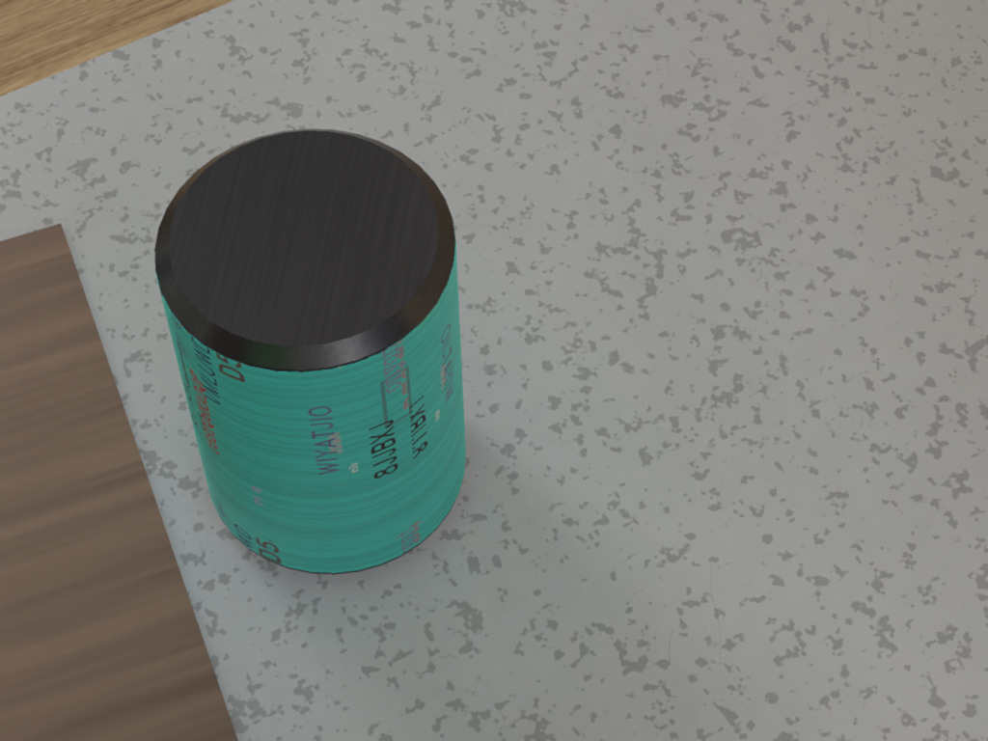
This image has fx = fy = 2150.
less depth (point (131, 65) vs the can seen at (318, 345))	can seen at (318, 345)
depth of point (256, 125) (inches)	27.0
camera-to-point (137, 500) distance (inches)	23.9
point (700, 640) distance from viewpoint (inches)	23.0
depth of point (291, 472) (inches)	21.5
point (301, 245) z distance from camera (inches)	20.6
point (137, 500) distance from the can seen at (318, 345) (inches)	4.9
